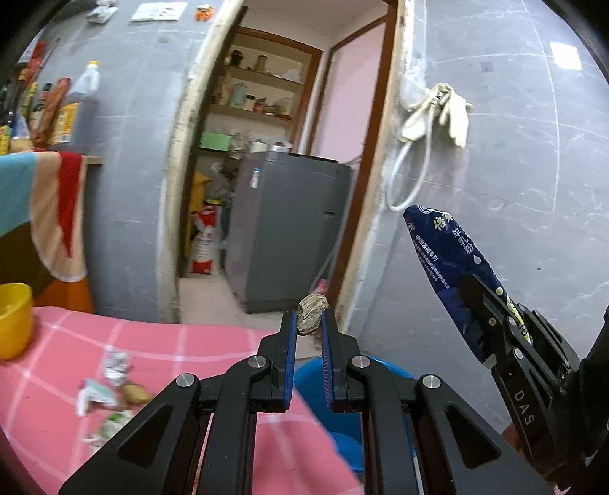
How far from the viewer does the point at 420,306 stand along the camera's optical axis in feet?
2.501

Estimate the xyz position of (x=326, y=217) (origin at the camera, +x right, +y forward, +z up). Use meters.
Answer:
(0.107, 1.208, 0.202)

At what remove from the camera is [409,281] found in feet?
2.695

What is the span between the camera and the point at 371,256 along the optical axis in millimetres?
908

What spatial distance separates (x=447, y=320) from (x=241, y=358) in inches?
26.56

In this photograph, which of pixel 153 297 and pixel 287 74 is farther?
pixel 287 74

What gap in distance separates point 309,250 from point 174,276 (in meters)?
0.726

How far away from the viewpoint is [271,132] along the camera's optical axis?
1.794 metres

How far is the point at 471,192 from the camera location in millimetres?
592

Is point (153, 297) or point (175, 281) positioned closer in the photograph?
point (153, 297)

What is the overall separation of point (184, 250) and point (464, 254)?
61.48 inches

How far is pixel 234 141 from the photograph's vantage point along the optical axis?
1576 millimetres

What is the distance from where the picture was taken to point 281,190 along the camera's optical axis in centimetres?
104.5

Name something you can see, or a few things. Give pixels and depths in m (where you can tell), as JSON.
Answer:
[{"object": "bench", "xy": [198, 343], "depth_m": 0.284}, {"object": "striped towel", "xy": [57, 213]}, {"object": "grey cabinet", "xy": [289, 229], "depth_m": 1.135}, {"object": "blue bin", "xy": [316, 385], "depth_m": 0.405}, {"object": "yellow cup", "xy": [13, 320]}, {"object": "small brownish scrap", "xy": [312, 314], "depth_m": 0.120}]

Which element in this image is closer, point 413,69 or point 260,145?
point 413,69

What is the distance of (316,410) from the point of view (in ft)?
1.457

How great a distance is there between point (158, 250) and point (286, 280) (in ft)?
2.435

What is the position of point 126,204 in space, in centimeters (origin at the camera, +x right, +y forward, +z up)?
(-49.0, 48.9, 14.1)
